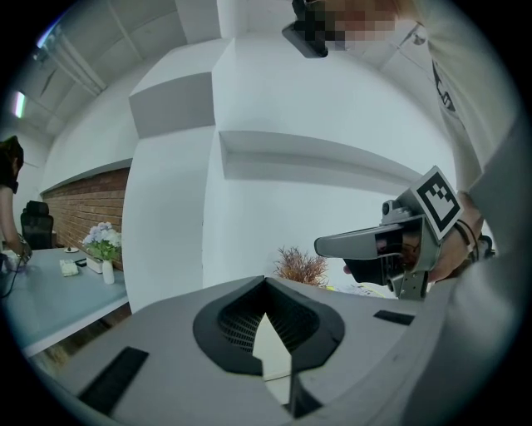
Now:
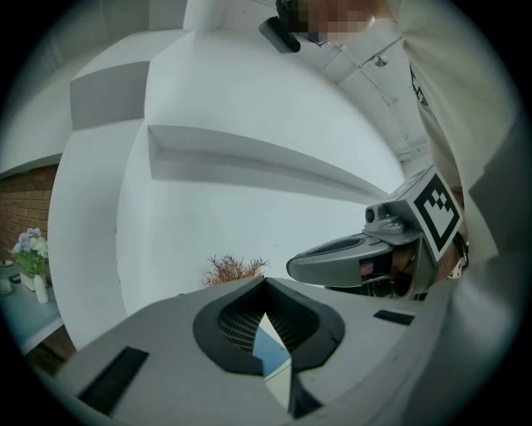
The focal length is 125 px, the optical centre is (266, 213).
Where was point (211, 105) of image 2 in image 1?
[273, 109]
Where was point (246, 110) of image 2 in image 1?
[304, 111]
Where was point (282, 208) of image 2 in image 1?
[342, 203]
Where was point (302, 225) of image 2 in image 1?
[362, 220]
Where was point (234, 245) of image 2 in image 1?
[299, 237]
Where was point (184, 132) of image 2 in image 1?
[252, 136]
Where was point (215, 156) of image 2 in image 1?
[279, 156]
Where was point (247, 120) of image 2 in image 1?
[307, 120]
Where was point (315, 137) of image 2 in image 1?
[371, 131]
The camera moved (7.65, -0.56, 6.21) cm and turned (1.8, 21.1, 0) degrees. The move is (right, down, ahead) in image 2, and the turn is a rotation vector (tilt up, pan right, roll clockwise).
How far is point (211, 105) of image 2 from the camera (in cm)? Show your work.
Same point in image 1: (273, 109)
Lens distortion: too large to triangulate
Depth by eye ~ 37.7 cm
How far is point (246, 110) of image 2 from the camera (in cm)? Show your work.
Same point in image 1: (304, 111)
Lens distortion: too large to triangulate
Depth by eye ~ 43.9 cm
